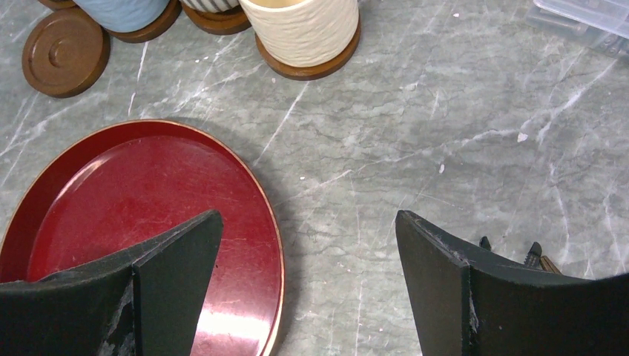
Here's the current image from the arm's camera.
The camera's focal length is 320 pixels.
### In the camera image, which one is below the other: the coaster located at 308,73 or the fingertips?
The fingertips.

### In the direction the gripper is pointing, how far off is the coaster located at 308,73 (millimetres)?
199 millimetres.

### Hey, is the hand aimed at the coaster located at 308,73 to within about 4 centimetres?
No.

